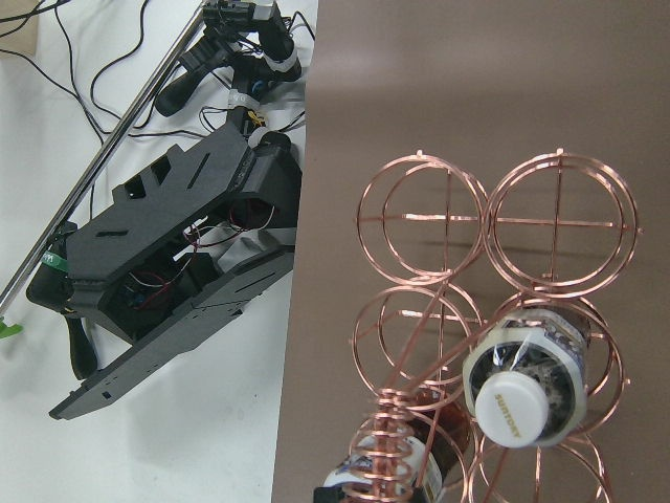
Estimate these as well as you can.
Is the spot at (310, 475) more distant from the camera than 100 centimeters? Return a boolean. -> false
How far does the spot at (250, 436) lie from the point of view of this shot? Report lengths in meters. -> 0.652 meters
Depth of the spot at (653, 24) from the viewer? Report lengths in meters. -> 0.405 meters
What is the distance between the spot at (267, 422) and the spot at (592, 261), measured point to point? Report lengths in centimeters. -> 43.9 centimeters
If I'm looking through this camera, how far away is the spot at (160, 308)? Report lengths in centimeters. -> 61.3 centimeters
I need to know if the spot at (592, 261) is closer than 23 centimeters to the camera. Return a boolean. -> false
